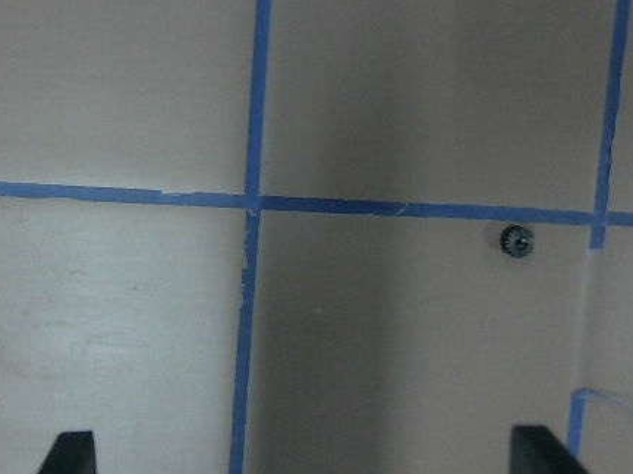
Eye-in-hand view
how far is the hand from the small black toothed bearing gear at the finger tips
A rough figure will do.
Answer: approximately 355 mm
